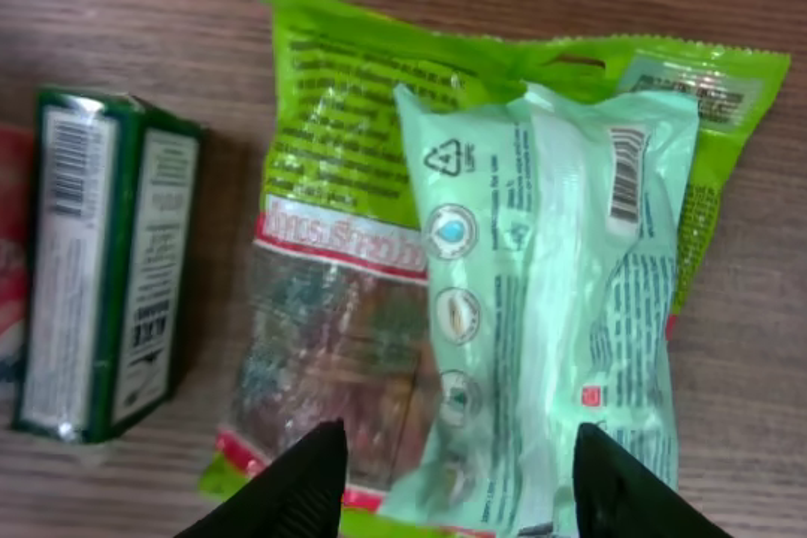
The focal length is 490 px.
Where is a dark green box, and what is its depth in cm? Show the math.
Location: (106, 269)
Edges: (94, 440), (121, 95)
Size in pixels = √((121 − 94)² + (440 − 95)²) = 346 px
True size ≈ 9.2 cm
Distance from the camera = focal length × true size ÷ size in pixels = 490 × 9.2 ÷ 346 = 13.0 cm
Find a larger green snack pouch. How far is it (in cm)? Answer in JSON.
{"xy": [336, 178], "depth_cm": 13.1}
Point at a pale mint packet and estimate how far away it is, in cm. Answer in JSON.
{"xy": [538, 299], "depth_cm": 11.0}
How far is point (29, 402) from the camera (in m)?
0.13
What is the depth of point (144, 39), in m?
0.15
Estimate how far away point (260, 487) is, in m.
0.07
